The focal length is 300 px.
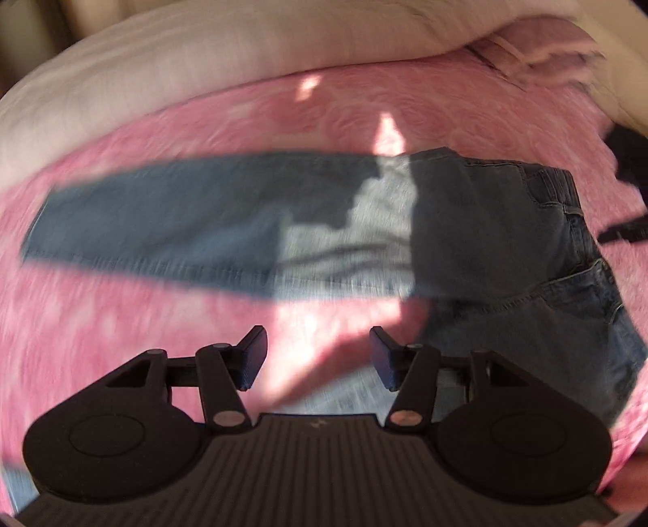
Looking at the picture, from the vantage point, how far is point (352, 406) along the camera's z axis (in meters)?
0.228

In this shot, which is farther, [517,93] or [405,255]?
[517,93]

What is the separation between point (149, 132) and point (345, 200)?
33.6 centimetres

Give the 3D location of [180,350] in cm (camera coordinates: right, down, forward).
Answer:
(-13.1, 8.4, 25.6)

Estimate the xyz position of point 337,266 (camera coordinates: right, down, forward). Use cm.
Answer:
(1.9, 0.4, 29.3)

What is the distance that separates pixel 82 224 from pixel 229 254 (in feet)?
0.810

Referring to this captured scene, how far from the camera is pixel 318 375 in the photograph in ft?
0.805

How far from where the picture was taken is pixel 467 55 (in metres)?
0.527

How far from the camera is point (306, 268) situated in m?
0.292

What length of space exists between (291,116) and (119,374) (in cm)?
40.4

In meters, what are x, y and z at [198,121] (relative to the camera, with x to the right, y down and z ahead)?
(-0.183, -0.215, 0.396)

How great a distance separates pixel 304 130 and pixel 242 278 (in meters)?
0.221

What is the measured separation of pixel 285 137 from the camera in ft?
1.229

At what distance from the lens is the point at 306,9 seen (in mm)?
397

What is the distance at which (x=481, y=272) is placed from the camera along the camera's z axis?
0.932ft

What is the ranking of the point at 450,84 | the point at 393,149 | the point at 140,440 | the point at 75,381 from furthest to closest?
the point at 450,84
the point at 393,149
the point at 75,381
the point at 140,440

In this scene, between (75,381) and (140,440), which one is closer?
(140,440)

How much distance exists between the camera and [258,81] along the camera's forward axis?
1.453ft

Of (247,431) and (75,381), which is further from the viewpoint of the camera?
(75,381)

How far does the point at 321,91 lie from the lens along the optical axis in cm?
42.1

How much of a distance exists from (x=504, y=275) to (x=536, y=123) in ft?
1.244

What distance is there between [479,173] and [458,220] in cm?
9.7

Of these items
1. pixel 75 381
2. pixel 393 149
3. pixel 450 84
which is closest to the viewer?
pixel 75 381
